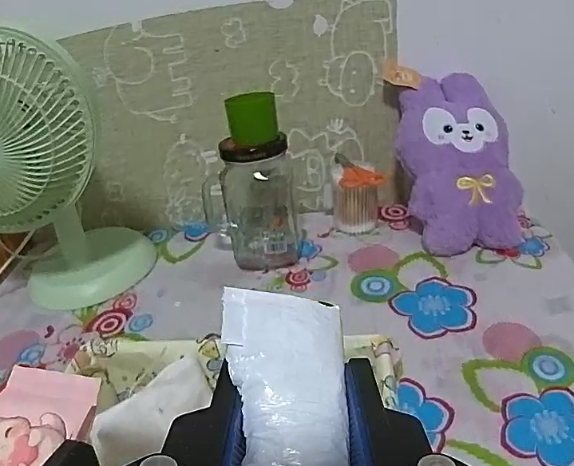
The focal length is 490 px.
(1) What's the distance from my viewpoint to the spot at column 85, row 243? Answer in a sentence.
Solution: The distance between the lens and the spot at column 85, row 243 is 55.7 cm.
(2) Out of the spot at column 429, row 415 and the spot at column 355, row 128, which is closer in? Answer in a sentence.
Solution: Between the spot at column 429, row 415 and the spot at column 355, row 128, the one closer to the camera is the spot at column 429, row 415.
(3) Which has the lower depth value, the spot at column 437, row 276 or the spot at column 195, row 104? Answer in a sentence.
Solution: The spot at column 437, row 276 and the spot at column 195, row 104 differ in depth, and the closer of them is the spot at column 437, row 276.
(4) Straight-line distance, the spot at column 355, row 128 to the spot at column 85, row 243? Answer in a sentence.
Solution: The distance of the spot at column 355, row 128 from the spot at column 85, row 243 is about 36.5 cm.
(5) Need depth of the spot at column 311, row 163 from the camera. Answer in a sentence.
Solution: The spot at column 311, row 163 sits 63.6 cm from the camera.
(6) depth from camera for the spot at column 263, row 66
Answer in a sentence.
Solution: The spot at column 263, row 66 sits 58.0 cm from the camera.
